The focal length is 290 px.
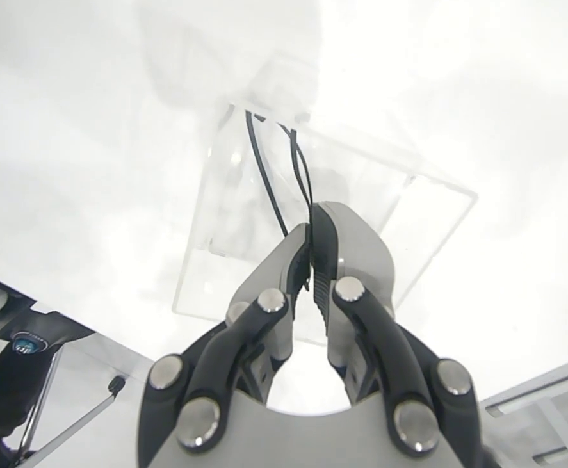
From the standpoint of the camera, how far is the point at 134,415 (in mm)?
1526

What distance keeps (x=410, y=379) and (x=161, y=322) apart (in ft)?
0.577

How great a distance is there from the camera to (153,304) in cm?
19.1

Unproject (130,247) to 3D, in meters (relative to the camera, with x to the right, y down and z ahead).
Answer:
(-0.084, 0.007, 0.169)

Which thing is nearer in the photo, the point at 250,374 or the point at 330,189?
the point at 250,374

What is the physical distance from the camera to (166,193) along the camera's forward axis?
150 mm

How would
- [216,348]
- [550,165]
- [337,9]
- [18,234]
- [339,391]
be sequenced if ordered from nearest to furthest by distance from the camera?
[216,348] < [337,9] < [550,165] < [18,234] < [339,391]

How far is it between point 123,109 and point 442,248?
177 mm

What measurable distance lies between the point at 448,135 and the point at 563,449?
248.6 cm

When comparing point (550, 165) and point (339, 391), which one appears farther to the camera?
point (339, 391)

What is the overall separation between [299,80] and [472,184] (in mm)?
101

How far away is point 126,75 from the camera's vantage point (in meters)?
0.122

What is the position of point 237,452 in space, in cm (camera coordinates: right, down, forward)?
(-0.8, 4.2, 5.9)

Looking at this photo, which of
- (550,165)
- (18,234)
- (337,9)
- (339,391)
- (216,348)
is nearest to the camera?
(216,348)

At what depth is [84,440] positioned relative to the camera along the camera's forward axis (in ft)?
5.505

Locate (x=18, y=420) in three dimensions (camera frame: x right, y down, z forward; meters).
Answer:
(-0.589, 0.414, 0.721)

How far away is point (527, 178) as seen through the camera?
134mm

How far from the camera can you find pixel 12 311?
25.63 inches

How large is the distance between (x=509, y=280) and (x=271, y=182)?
161mm

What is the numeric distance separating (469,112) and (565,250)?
11.1cm

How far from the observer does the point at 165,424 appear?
68 millimetres

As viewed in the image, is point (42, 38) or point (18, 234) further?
point (18, 234)

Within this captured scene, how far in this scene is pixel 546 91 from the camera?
11.3cm
